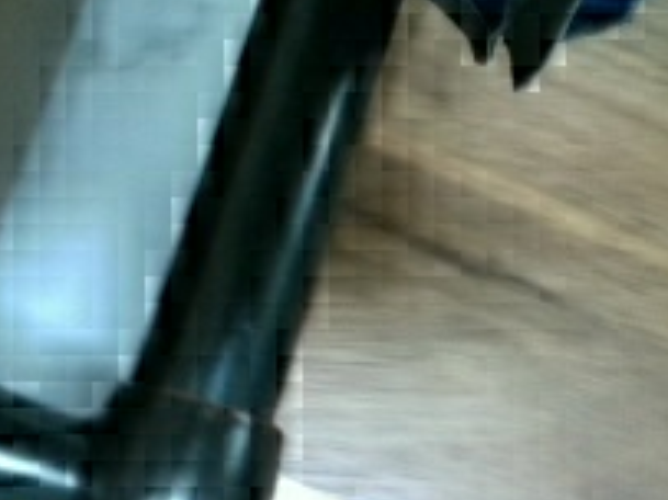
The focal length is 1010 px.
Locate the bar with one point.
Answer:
[251,268]

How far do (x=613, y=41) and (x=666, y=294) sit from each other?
0.058 meters

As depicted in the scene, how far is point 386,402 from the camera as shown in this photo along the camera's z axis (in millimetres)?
207

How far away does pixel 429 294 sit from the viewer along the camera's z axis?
0.213 meters

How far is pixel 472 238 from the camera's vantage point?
21.6 cm

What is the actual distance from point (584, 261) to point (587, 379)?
25mm

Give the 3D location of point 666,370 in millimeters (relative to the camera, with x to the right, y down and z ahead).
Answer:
(70, 25, 217)

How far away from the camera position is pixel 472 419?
8.20 inches

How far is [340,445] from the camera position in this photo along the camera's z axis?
204 mm

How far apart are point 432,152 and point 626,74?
4.9 cm

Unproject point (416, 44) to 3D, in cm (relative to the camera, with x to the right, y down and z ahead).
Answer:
(1.8, -4.5, 22.3)

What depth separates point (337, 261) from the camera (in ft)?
0.694

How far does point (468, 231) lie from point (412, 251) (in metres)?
0.013

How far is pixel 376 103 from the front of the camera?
0.721 feet

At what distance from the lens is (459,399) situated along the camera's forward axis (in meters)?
0.209
